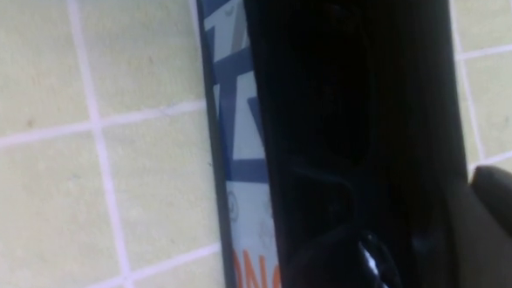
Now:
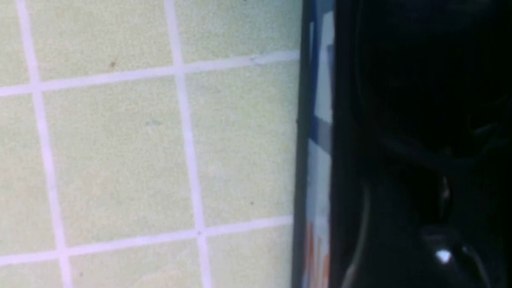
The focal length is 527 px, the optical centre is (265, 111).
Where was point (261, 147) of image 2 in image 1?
[176, 187]
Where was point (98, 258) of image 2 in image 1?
out of view
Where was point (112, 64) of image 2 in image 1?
[30, 123]
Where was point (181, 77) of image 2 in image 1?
[99, 131]
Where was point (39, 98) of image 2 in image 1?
out of view
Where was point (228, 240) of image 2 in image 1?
[153, 280]
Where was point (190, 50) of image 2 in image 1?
[106, 105]
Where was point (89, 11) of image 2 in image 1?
[4, 74]
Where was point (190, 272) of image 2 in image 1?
out of view
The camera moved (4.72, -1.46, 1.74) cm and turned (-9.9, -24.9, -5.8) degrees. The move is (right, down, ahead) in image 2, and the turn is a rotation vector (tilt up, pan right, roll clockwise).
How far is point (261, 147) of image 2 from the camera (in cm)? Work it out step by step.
Same point in image 1: (176, 187)
Lens distortion: small
With the camera's turn undone = (176, 187) rotated by (9.9, 24.9, 5.8) degrees = (407, 97)
Parallax in x = 407 - 261 = 146 px
Pixels from centre = 407 - 265 = 142 px
Depth = (focal length · move right - pixels from centre · move ahead) / parallax = (527 · 4.72 - 142 · 1.74) / 146 = (2487.44 - 247.08) / 146 = 2240.36 / 146 = 15.3 cm
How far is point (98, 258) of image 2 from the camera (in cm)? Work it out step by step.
Same point in image 1: out of view, so can't triangulate
Estimated depth ≈ 15.4 cm
